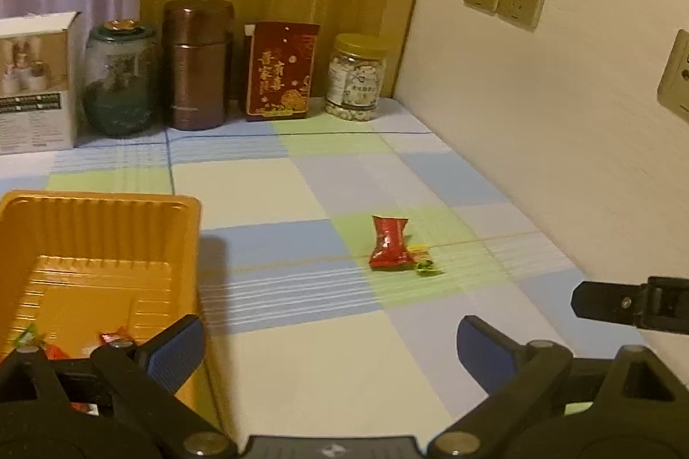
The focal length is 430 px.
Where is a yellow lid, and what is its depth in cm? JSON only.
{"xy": [361, 45], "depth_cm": 68.4}
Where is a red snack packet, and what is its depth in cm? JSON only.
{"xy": [389, 253], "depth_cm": 44.5}
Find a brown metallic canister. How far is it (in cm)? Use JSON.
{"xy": [198, 25], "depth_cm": 55.3}
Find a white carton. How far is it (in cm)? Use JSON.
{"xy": [31, 56], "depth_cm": 43.9}
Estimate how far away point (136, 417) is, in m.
0.067
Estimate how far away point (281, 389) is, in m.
0.318
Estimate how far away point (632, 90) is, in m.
0.397
